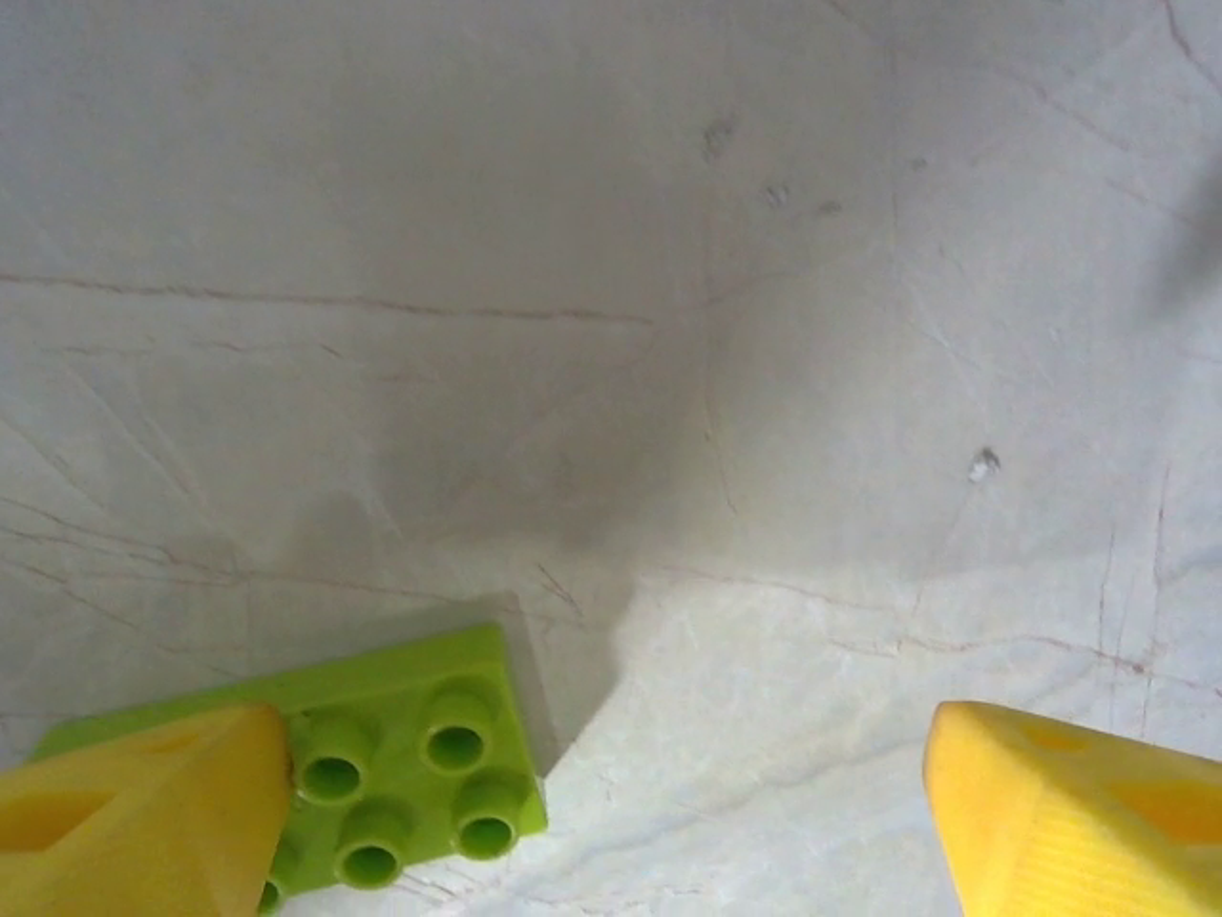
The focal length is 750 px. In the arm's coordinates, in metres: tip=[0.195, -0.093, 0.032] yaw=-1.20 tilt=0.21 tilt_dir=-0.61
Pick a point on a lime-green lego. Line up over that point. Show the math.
Lime-green lego: at (413, 772)
Spot straight below the gripper: (582, 659)
Offset right in the image ≈ -0.026 m
Offset up in the image ≈ -0.010 m
Image right, in the arm's axes = (cos(yaw), sin(yaw)) = (cos(-1.20), sin(-1.20)) = (0.362, -0.932)
Image up, in the arm's axes = (-sin(yaw), cos(yaw)) = (0.932, 0.362)
Move = offset right × image right + offset up × image up = -0.026 × (0.362, -0.932) + (-0.010) × (0.932, 0.362) = (-0.019, 0.021) m
Target = tip + move = (0.195, -0.093) + (-0.019, 0.021) = (0.176, -0.072) m
Distance to move = √((-0.019)² + 0.021²) = 0.028 m
Already lined up (within 0.02 m)? 0.028 ≥ 0.02, so no
